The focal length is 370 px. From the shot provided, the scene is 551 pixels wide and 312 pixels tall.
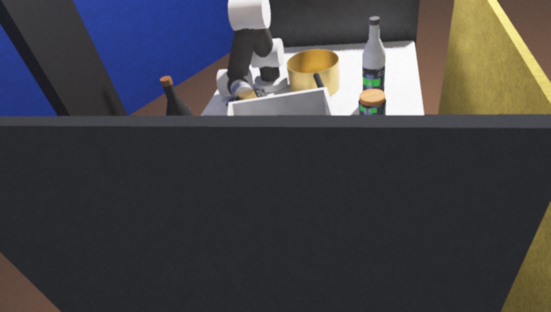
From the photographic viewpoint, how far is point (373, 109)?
1.06 metres

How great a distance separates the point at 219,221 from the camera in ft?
1.57

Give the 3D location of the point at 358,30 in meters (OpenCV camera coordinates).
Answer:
(0.377, -0.565, 1.676)

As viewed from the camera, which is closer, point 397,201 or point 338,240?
point 397,201

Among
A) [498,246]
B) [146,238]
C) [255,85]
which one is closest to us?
[498,246]

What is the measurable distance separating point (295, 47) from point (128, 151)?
4.870 feet

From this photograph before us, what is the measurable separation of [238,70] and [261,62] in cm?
10.7

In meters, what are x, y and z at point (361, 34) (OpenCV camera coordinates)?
(0.391, -0.551, 1.685)

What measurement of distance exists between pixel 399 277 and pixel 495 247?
119mm

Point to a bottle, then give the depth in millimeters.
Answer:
(373,59), 1176 millimeters

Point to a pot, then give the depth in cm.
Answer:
(314,65), 150.4 cm

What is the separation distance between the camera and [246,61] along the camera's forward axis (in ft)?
4.42

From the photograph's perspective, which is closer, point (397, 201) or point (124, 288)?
point (397, 201)

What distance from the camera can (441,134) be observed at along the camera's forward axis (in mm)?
323

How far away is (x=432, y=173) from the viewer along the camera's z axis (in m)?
0.35

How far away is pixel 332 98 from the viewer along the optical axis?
1382 mm

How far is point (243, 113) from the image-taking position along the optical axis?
1.15 m

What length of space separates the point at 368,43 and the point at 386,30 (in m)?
0.55

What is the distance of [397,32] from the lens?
1.64 m
